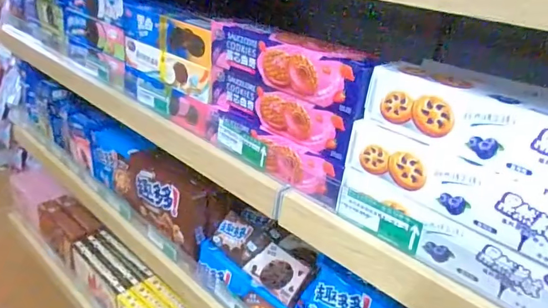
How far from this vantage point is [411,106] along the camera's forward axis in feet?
1.308

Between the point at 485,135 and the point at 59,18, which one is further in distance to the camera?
the point at 59,18

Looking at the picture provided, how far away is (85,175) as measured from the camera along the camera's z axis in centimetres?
97.3

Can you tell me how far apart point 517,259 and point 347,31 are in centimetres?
27.5

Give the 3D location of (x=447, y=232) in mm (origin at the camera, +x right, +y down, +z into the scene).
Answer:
(162, 73, 399)

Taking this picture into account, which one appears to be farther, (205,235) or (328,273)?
(205,235)

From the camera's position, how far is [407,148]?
0.407 metres

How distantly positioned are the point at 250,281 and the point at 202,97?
0.292 m

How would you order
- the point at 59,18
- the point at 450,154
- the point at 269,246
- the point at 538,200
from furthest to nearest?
the point at 59,18, the point at 269,246, the point at 450,154, the point at 538,200

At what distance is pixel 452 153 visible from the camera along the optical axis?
38.3 cm

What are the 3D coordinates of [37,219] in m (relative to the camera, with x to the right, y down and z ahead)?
(-0.654, 0.182, 1.186)

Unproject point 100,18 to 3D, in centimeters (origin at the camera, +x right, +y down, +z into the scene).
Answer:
(-30.4, -23.8, 74.7)

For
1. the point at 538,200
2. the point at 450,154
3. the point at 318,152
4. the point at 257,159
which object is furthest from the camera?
the point at 257,159

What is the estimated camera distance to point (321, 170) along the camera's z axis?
48.3cm

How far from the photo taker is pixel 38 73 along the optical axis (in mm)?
991

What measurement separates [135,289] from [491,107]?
2.628ft

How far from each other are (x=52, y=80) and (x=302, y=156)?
725mm

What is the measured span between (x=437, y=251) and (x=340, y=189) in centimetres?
11.7

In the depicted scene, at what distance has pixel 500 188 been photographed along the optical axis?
35.7 centimetres

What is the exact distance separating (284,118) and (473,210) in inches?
9.03

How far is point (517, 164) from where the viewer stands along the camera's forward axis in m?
0.351

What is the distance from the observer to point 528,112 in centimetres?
33.7

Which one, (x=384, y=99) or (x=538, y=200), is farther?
(x=384, y=99)
